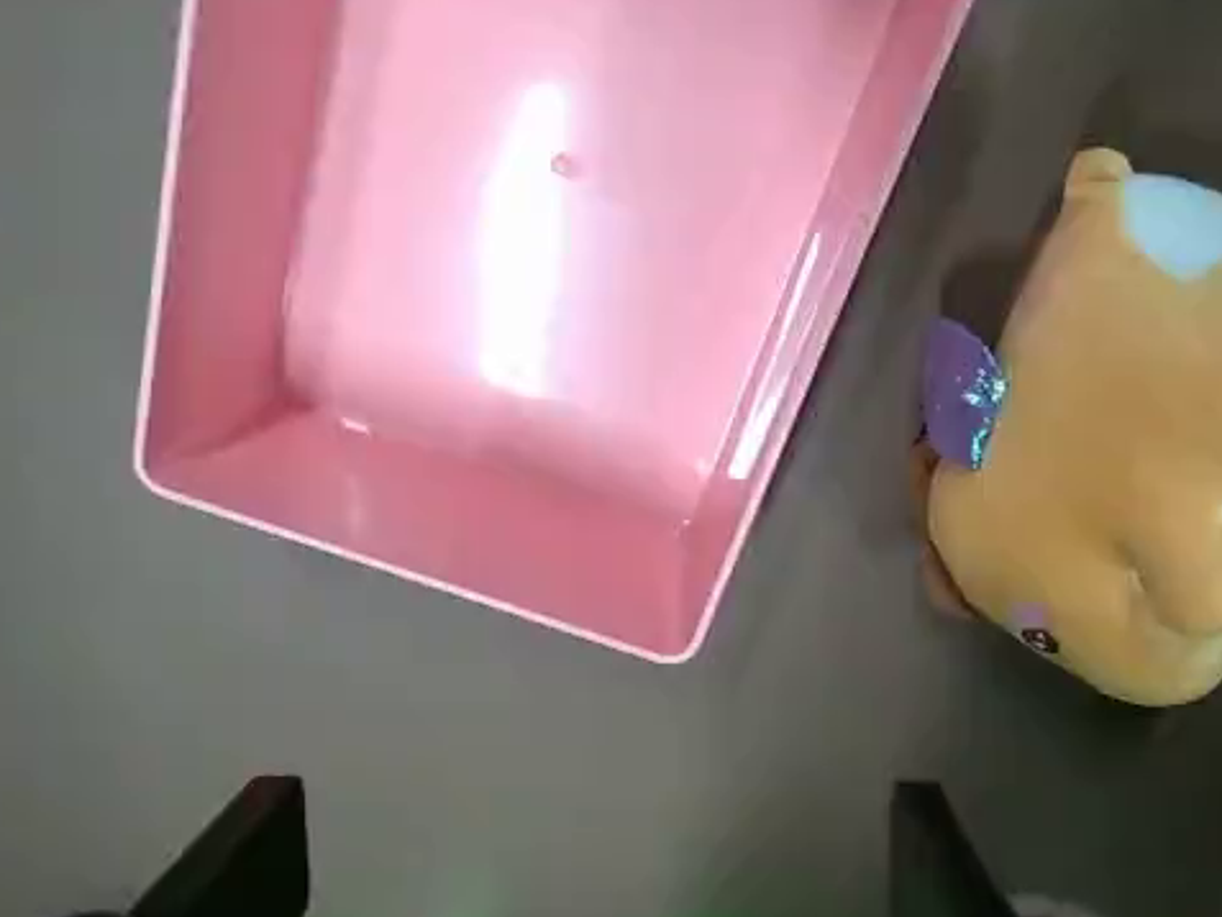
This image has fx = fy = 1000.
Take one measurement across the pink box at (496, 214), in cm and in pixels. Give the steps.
Actual span ≈ 24.3 cm
Edges: (166, 179), (862, 254)
Apparent span = √((862 − 166)² + (254 − 179)²) = 700 px
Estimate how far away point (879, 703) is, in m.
0.53
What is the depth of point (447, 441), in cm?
48.5
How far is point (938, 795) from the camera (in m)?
0.13
